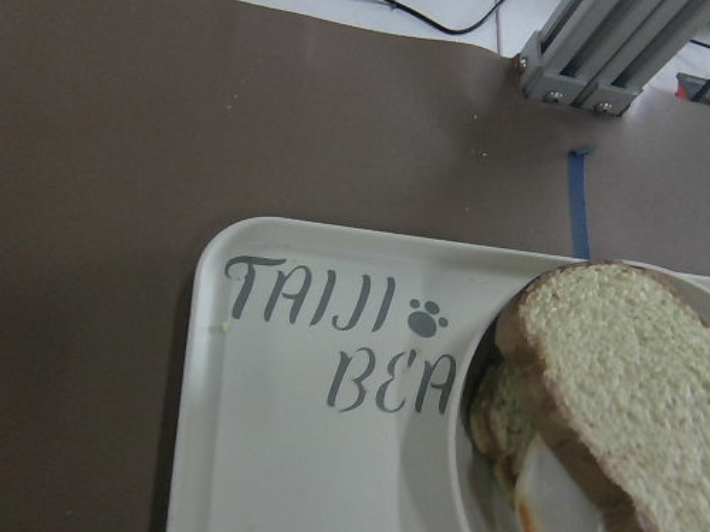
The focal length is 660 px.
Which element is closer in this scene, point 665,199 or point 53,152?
point 53,152

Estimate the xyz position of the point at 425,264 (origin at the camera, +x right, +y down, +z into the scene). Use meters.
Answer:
(0.035, -0.001, 0.324)

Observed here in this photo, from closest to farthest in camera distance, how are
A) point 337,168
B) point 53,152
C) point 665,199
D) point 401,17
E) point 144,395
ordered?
point 144,395
point 53,152
point 337,168
point 665,199
point 401,17

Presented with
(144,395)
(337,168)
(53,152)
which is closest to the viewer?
(144,395)

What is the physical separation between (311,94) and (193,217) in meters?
0.10

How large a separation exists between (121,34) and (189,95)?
4.7 centimetres

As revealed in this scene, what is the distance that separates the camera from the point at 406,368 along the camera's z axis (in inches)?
11.88

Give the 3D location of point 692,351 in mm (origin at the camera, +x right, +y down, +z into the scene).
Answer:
(147, 37, 283)

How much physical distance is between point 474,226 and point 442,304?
5.0cm

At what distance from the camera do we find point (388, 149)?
1.137 feet

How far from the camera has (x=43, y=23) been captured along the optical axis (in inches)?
12.83

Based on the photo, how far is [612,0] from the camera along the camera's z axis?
1.057 ft

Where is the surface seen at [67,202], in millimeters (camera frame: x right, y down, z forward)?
(-126, -28, 295)

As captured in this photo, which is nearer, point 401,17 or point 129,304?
point 129,304

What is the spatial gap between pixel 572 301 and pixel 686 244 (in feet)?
0.45

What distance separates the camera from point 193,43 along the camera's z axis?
343 millimetres

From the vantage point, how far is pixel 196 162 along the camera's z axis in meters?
0.32

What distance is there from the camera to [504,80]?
38.5 centimetres

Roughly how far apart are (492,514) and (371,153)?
0.603 ft

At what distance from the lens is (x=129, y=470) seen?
26.0cm

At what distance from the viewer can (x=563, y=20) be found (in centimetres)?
35.4

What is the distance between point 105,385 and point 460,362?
0.16 metres

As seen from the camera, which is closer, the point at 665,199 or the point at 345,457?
the point at 345,457
